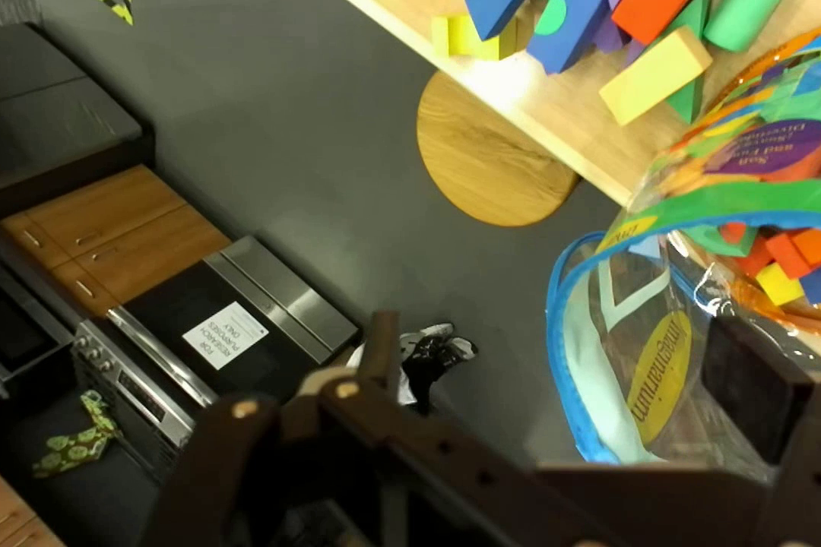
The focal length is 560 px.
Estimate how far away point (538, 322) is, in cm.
214.4
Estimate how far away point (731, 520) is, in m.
0.084
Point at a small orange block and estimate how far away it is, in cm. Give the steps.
Location: (780, 245)
Edges: (775, 237), (801, 276)
Apparent size = sqrt((801 - 775)^2 + (276 - 237)^2) = 47 px
True size: about 3.7 cm
Distance from the camera = focal length * true size / apparent size = 560 * 3.7 / 47 = 44.1 cm
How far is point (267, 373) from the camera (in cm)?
243.1
